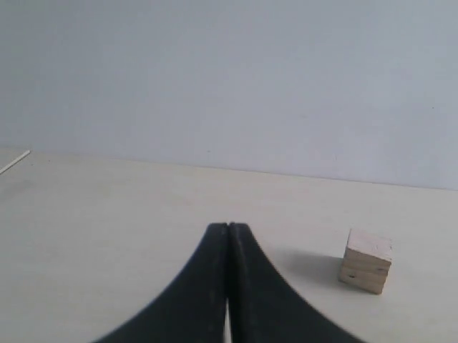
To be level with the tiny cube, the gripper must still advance 0.245m.
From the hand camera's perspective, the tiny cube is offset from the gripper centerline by 0.192m down.
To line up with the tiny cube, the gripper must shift right.
